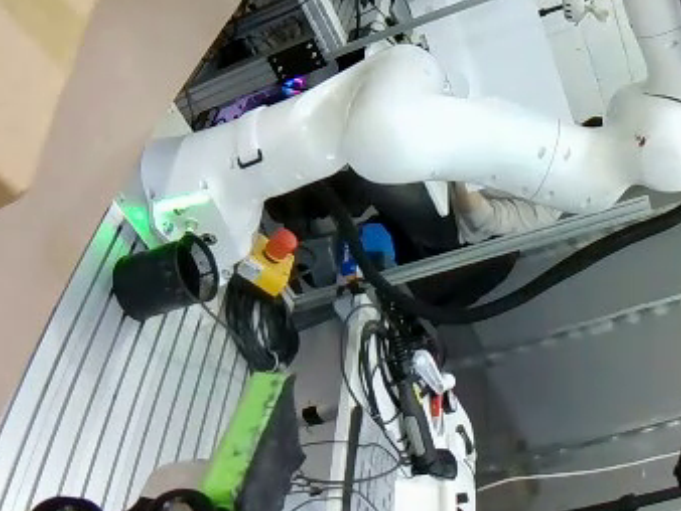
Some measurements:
(1) In the actual world, the spot at [184, 485] is how far from the spot at [651, 385]? Use centimetres.
Solution: 303.9 cm
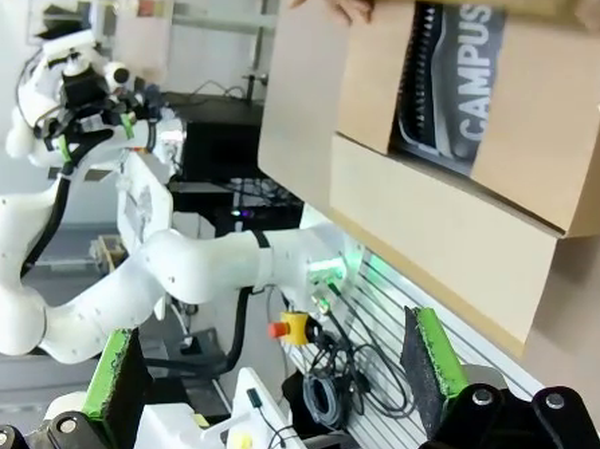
(2) In the actual world, the box at [454, 227] is how far from the shoe at [414, 73]? Use centimetres.
Solution: 16.9 cm
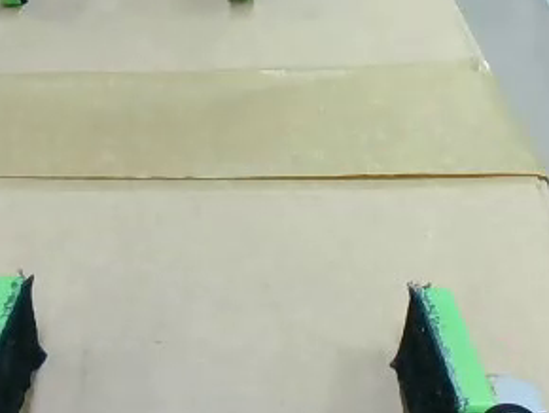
(3) In the actual world, the cardboard at [142, 235] is how far from the spot at [513, 398]? Use centimetres.
Solution: 9.7 cm
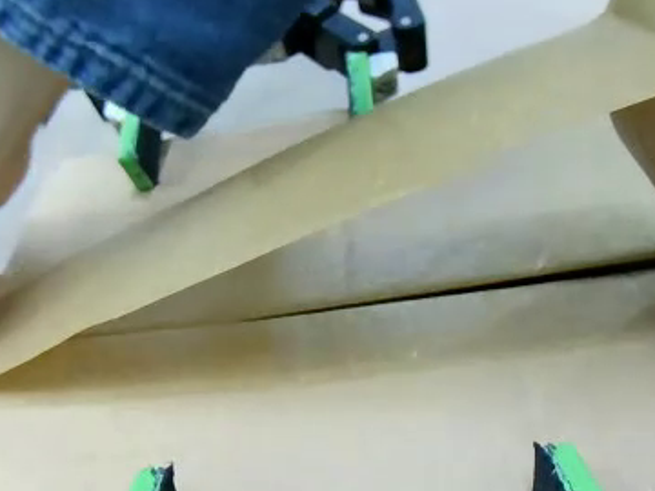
(4) In the actual world, the spot at [102, 146] is how far from the spot at [275, 79]? Use centimetres.
Solution: 15.7 cm
